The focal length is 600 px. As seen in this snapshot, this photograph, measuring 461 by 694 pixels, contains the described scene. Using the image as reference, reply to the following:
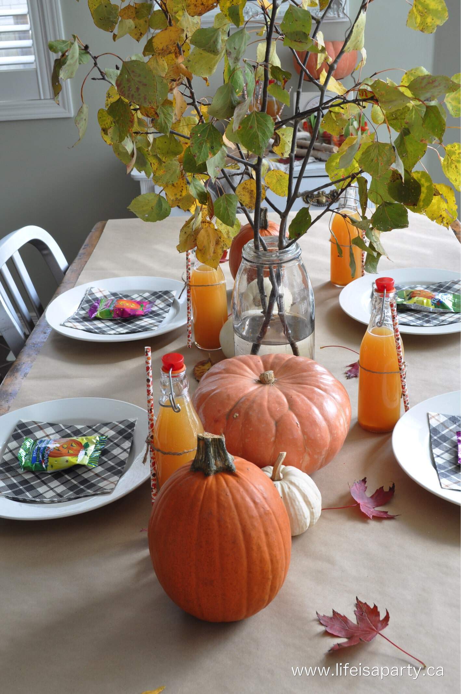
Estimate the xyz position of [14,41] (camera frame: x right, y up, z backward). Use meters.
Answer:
(-1.08, 1.52, -2.98)

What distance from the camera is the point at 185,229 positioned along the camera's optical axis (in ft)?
2.53

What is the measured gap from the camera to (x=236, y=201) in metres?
0.73

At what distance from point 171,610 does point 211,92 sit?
295cm

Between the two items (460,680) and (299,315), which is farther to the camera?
(299,315)

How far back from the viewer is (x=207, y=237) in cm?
77

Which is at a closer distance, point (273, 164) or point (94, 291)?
point (94, 291)

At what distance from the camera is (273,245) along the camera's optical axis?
36.3 inches

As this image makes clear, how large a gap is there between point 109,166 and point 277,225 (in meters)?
2.07

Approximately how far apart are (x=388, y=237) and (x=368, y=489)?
105cm

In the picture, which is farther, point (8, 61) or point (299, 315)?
point (8, 61)

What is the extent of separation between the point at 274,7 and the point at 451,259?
0.99m

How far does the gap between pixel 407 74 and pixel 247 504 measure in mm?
499

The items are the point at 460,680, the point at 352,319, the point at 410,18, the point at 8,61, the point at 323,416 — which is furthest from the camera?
the point at 8,61

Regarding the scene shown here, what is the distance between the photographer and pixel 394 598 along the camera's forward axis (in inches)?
24.5

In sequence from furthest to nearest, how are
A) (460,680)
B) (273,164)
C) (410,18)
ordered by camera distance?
(273,164) → (410,18) → (460,680)

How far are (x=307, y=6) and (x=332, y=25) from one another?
97.5 inches

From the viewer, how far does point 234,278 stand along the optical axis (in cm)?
141

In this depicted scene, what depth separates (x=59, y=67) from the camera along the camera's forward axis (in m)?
0.56

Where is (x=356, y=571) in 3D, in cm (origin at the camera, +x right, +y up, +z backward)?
(14, -25, -66)

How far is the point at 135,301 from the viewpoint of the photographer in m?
1.34

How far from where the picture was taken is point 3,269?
5.35ft

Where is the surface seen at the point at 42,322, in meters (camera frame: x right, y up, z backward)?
(-0.42, 0.06, -1.33)
